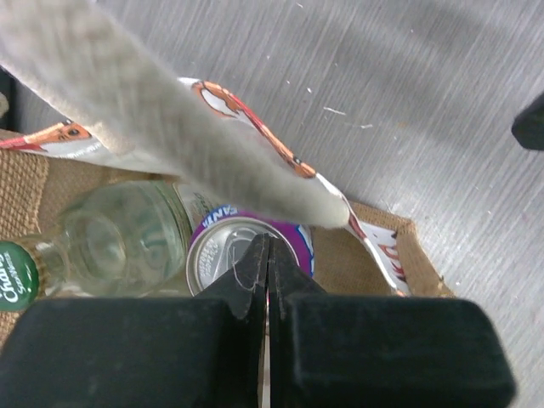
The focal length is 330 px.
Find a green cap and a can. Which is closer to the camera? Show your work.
Green cap: at (19, 280), depth ≈ 11.6 cm
Can: at (222, 238), depth ≈ 15.4 cm
Comparison: 11.6 < 15.4
Closer: green cap
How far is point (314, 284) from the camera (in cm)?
9.1
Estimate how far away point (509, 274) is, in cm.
23.6
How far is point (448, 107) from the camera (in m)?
0.23
